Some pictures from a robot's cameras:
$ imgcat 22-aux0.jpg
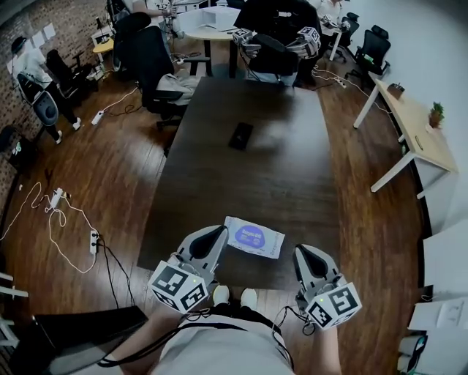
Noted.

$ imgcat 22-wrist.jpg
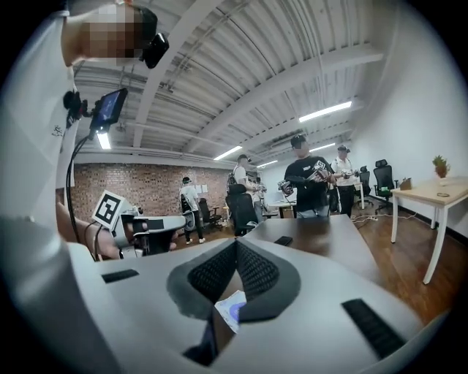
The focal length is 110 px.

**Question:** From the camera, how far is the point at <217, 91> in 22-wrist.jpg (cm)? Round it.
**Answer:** Roughly 168 cm from the viewpoint.

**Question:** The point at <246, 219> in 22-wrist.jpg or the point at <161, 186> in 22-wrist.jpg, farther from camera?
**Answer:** The point at <161, 186> in 22-wrist.jpg, by depth.

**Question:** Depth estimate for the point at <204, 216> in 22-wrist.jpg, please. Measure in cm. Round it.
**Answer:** About 348 cm from the camera.

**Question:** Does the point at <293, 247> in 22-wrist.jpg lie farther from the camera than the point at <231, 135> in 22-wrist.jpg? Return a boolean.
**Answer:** False

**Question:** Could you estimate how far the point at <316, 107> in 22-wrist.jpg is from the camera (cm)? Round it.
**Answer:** The depth is 219 cm.

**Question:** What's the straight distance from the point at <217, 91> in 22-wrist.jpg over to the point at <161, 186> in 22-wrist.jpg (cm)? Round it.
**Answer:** About 300 cm.

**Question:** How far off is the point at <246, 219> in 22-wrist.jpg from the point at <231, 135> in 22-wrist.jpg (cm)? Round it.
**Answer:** Roughly 281 cm.

